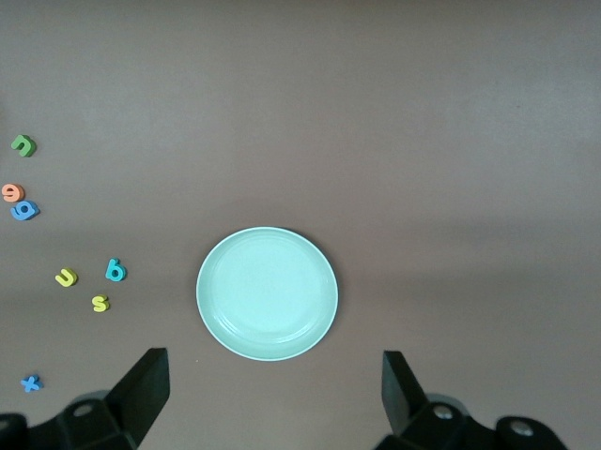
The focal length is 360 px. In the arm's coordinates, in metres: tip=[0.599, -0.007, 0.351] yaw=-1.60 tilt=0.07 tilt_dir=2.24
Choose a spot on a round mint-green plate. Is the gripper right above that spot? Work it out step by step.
Round mint-green plate: pixel (266, 286)
Where the gripper would land: (305, 229)
Error right in the picture ≈ -0.057 m
Error up in the picture ≈ -0.083 m
Picture right, in the arm's axes = (cos(yaw), sin(yaw)) = (cos(-1.60), sin(-1.60)) = (-0.029, -1.000)
Picture up, in the arm's axes = (-sin(yaw), cos(yaw)) = (1.000, -0.029)
Move = error right × picture right + error up × picture up = -0.057 × (-0.029, -1.000) + (-0.083) × (1.000, -0.029) = (-0.081, 0.059) m
Target = tip + move = (0.599, -0.007) + (-0.081, 0.059) = (0.518, 0.052) m
Length of the move = √((-0.081)² + 0.059²) = 0.100 m
Lined up (within 0.02 m)? 0.100 ≥ 0.02, so no
